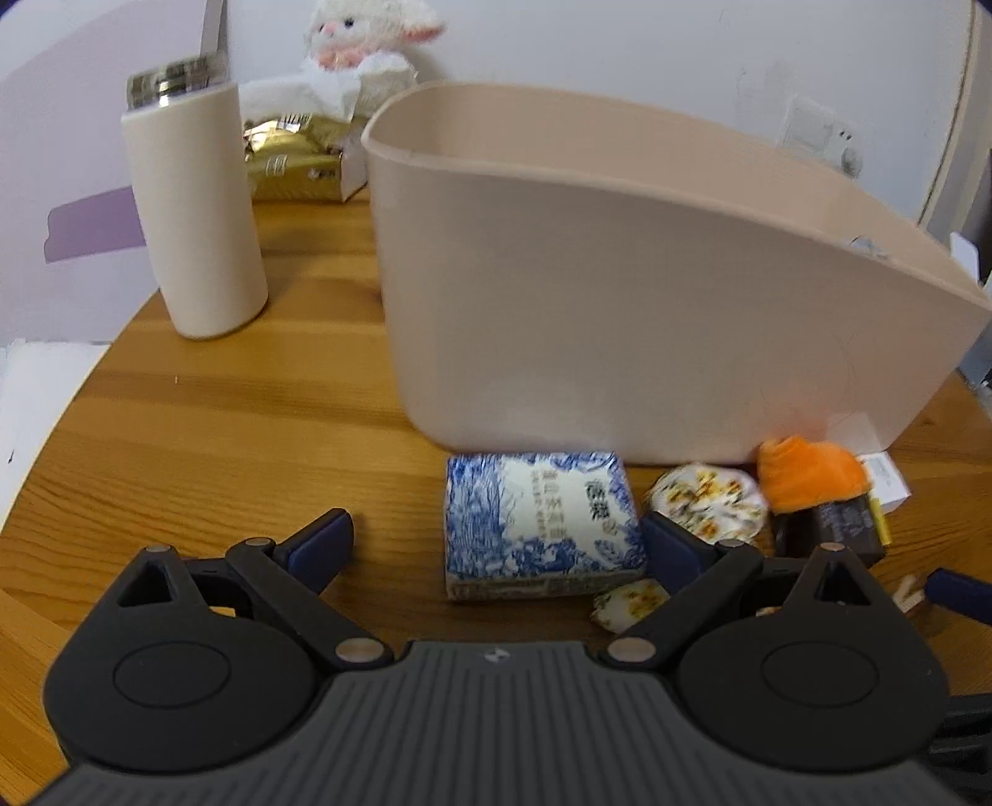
will need to grip the blue-and-white tissue pack, how wide is it
a) 60 mm
b) 29 mm
c) 122 mm
d) 249 mm
a)
Identify the one closer to the camera: the white thermos or the blue-and-white tissue pack.
a) the white thermos
b) the blue-and-white tissue pack
b)
Kindly provide the distance between the gold tissue box at (299, 161) and the blue-and-white tissue pack at (539, 522).
a) 350 mm
b) 133 mm
c) 82 mm
d) 216 mm
a)
Given the gold tissue box and the floral scrunchie, return the one farther from the camera.
a) the floral scrunchie
b) the gold tissue box
b)
Which one is farther, camera-wise: the large beige bin or the plush lamb?
a) the plush lamb
b) the large beige bin
a)
